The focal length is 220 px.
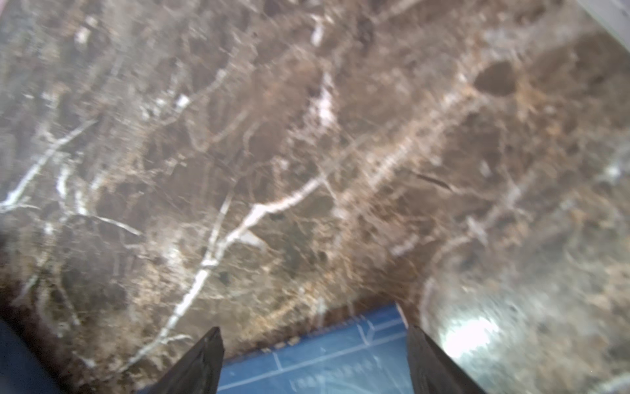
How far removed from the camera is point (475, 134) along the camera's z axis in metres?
0.102

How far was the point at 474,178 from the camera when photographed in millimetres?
102

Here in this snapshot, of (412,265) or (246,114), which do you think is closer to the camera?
(412,265)

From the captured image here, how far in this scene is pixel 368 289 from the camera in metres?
0.115

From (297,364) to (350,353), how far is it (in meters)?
0.029

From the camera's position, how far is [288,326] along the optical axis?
0.127 meters

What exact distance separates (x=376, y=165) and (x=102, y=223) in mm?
200

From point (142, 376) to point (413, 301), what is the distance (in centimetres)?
19.1

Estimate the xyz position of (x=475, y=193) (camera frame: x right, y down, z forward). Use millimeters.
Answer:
(75, -1, 102)

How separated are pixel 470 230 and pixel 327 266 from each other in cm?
7.1

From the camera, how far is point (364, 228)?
0.115m

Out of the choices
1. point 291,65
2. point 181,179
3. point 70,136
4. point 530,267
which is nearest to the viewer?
point 530,267

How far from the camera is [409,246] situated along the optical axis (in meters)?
0.110

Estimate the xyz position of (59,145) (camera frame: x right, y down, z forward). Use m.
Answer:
(-0.204, -0.039, 0.178)

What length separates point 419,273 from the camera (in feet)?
0.356

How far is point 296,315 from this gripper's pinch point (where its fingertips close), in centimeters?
3.4

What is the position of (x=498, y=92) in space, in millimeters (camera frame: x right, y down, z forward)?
(84, -44, 99)

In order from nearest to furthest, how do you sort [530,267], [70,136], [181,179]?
[530,267] → [181,179] → [70,136]

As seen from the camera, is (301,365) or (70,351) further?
(70,351)

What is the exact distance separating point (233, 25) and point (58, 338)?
10.40 inches

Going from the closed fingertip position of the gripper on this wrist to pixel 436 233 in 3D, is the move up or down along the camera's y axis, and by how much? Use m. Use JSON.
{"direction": "up", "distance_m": 0.034}

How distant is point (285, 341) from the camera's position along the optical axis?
4.96 inches

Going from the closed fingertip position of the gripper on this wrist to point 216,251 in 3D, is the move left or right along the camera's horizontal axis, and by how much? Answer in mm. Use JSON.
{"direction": "left", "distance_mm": 60}

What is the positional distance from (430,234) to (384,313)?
0.043 metres

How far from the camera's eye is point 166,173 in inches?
5.88

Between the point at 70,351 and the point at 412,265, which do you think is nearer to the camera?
the point at 412,265

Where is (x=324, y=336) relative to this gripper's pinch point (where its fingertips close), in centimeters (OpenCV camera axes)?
(0.7, 1.8, 2.1)
